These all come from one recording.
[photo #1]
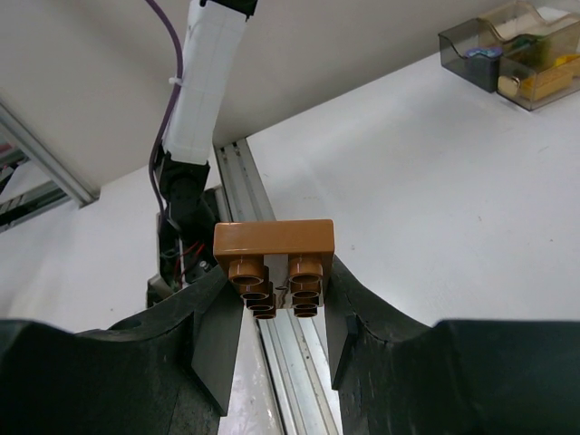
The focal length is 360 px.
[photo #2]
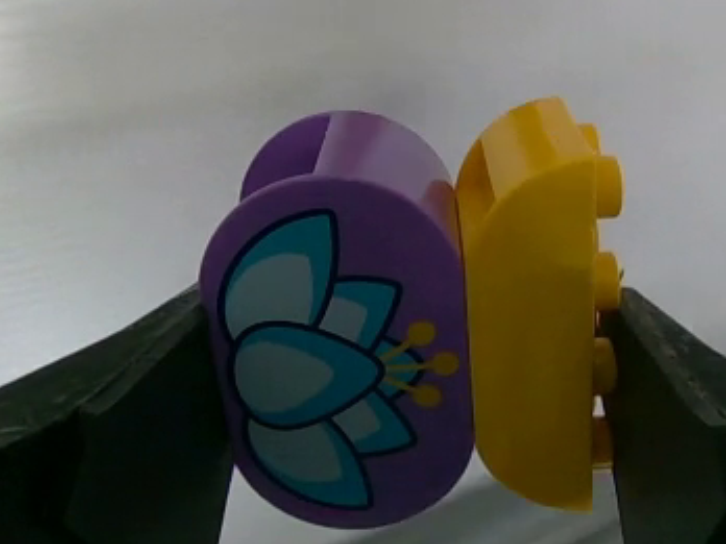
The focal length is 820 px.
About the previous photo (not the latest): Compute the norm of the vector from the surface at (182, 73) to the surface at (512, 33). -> 65.8 centimeters
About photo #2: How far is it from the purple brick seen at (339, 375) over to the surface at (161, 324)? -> 2.6 centimeters
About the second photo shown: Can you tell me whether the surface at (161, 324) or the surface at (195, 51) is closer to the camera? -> The surface at (161, 324)
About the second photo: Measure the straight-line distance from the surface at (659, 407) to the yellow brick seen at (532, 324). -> 2.5 centimeters
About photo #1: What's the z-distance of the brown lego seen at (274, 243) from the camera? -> 9.3 centimeters
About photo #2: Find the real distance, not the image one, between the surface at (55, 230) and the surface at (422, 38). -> 12.8 centimeters
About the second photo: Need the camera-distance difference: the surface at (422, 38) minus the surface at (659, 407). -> 16.9 centimeters
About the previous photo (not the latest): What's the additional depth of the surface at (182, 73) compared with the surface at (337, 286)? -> 31.9 centimeters
